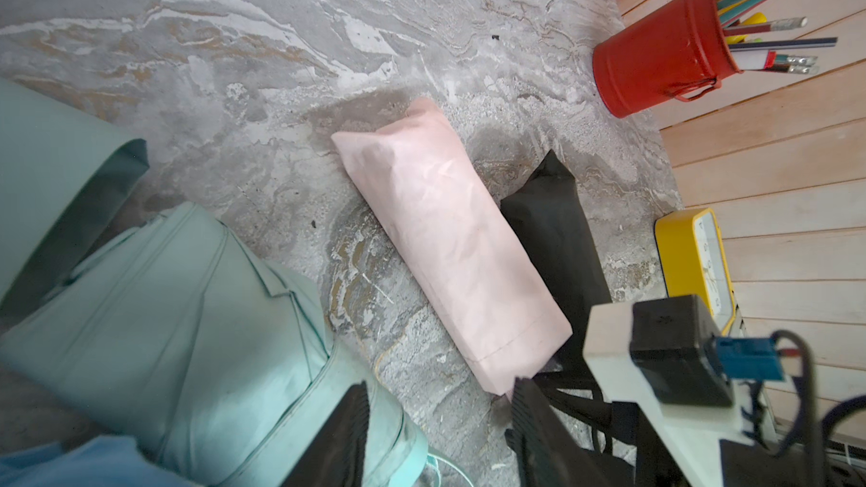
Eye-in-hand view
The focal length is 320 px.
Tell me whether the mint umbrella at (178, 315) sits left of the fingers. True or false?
true
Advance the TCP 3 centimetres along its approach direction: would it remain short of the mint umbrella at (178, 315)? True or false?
false
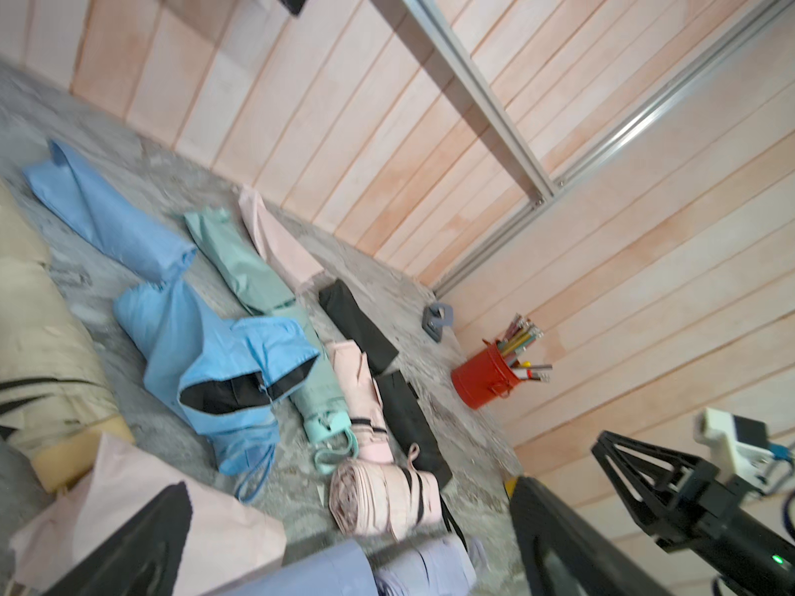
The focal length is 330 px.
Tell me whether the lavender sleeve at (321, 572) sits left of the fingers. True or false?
true
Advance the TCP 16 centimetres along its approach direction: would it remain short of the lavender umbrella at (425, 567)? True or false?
false
